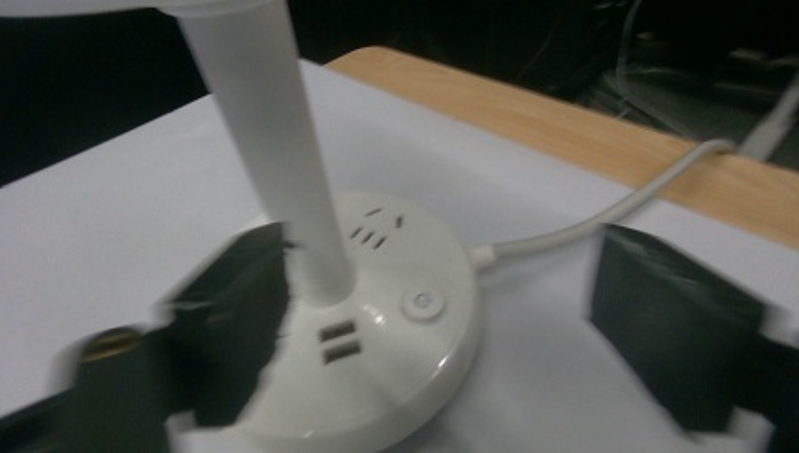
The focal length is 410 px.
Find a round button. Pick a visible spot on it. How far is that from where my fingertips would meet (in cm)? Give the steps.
Where the fingertips would meet: at (431, 250), depth ≈ 11.2 cm
Round button: at (423, 301), depth ≈ 15.0 cm
Forward = object depth − fingertip depth = 15.0 − 11.2 = 3.8 cm
Right of the fingertips ≈ 0.0 cm
Down from the fingertips ≈ 2.1 cm
Total distance = √(forward² + right² + down²) = √(3.8² + 0.0² + 2.1²) = 4.3 cm
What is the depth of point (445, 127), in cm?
28.9
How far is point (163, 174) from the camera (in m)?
0.281
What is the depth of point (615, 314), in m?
0.080
